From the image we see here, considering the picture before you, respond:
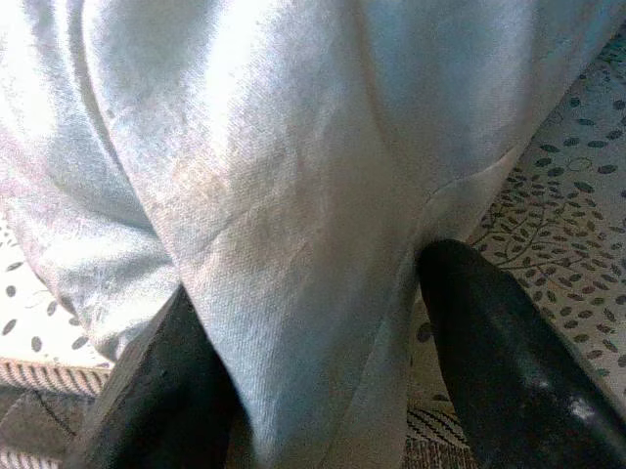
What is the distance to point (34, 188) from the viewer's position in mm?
93

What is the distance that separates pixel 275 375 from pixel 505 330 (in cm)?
3.8

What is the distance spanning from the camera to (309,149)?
6.1 cm

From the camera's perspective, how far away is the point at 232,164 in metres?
0.06

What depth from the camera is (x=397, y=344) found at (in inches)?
3.42

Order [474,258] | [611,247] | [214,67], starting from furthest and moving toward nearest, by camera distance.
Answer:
[611,247]
[474,258]
[214,67]

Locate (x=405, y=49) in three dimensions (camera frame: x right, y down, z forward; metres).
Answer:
(0.017, -0.034, 0.075)

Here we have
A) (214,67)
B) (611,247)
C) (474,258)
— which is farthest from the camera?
(611,247)

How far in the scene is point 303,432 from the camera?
6.5cm

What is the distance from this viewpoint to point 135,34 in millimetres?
62

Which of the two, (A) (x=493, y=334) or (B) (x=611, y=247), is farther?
(B) (x=611, y=247)

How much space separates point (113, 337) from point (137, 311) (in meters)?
0.01

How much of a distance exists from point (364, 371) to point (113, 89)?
0.07m

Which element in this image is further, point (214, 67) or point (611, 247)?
point (611, 247)

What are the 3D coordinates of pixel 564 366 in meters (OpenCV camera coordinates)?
(0.036, 0.020, 0.057)

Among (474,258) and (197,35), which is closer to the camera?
(197,35)

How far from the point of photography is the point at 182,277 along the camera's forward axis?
0.207 ft

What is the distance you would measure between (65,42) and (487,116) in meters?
0.08

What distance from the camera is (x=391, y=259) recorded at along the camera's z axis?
3.30 inches

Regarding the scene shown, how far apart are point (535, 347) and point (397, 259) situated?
32mm

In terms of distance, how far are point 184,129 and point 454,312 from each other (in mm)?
62

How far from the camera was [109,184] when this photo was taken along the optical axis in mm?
76

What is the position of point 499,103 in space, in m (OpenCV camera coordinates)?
(0.042, -0.029, 0.090)
